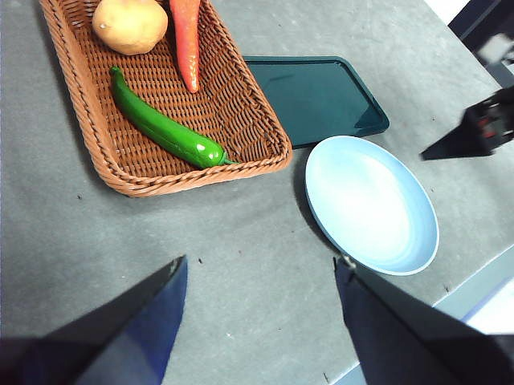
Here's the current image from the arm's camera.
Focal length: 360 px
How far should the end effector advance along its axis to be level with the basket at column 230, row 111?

roughly 33.0cm

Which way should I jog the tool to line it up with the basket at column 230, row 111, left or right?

left

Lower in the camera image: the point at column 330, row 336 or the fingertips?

the point at column 330, row 336

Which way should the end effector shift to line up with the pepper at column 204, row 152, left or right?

left

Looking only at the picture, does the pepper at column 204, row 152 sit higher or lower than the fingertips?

higher

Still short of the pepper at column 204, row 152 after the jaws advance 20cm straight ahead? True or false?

true

